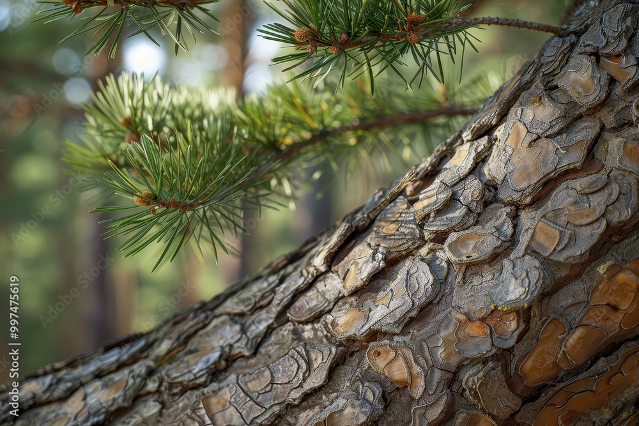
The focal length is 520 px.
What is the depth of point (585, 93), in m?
0.34
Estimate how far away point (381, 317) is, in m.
0.35
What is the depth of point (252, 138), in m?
0.47
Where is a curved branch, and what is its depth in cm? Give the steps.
Location: (379, 124)
Opposite edges: (277, 158), (477, 108)
Size in the image = sqrt((477 - 277)**2 + (158 - 108)**2) = 206 px
True size ~ 21.2 cm
Depth = focal length * true size / size in the image = 520 * 21.2 / 206 = 53.5 cm
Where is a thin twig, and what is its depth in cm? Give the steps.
Location: (443, 26)
Opposite edges: (314, 43), (567, 32)
Size in the image = sqrt((567 - 314)**2 + (43 - 32)**2) = 253 px
True size ~ 17.0 cm
Depth = focal length * true size / size in the image = 520 * 17.0 / 253 = 34.9 cm
